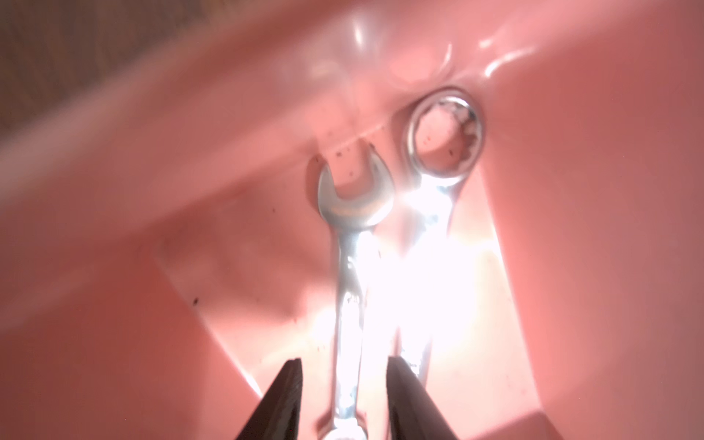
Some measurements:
Tell me the distance from the viewpoint to point (463, 274). Tell me briefly.
Estimated at 4.6 in.
From where this photo was taken, how far away is point (515, 377)? Tell me briefly.
5.4 in, roughly.
Taking depth into account, what's the distance between point (272, 345) and point (385, 389)? Tell me briefly.
Estimated: 2.6 in.
What's the camera depth reading for point (272, 345)? Tell me briefly.
I'd estimate 4.8 in.
